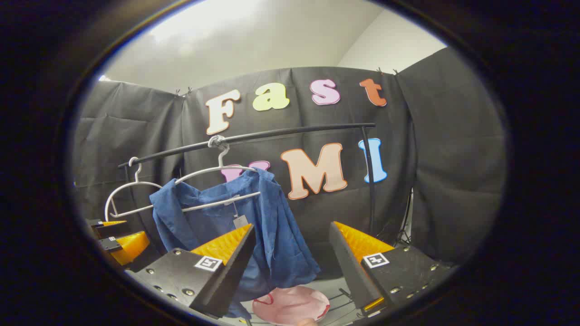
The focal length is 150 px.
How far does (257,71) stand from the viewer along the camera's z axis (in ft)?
2.908

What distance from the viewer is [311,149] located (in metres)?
0.807

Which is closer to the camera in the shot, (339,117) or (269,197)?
(269,197)

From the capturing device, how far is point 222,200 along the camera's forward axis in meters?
0.362

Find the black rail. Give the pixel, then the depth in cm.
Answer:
[253,136], 37.1 cm

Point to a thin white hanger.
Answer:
(217,174)

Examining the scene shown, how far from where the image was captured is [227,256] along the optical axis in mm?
76

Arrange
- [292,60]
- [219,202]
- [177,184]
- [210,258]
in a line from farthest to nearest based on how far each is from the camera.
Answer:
1. [292,60]
2. [219,202]
3. [177,184]
4. [210,258]

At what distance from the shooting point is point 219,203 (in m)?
0.343

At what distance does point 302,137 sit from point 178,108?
1034mm

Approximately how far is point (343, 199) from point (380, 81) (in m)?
1.088

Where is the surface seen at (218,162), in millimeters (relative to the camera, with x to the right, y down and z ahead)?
(-450, -31, 813)

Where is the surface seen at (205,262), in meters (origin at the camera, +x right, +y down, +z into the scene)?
(-0.052, 0.066, 0.057)

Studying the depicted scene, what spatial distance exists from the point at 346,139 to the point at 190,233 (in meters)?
0.872

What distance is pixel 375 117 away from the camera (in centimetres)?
79.6

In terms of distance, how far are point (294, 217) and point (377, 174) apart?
22.76 inches

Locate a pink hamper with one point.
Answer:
(290, 304)

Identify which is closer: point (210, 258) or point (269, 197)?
point (210, 258)

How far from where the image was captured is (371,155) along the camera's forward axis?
0.771m

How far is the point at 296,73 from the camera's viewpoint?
33.30 inches
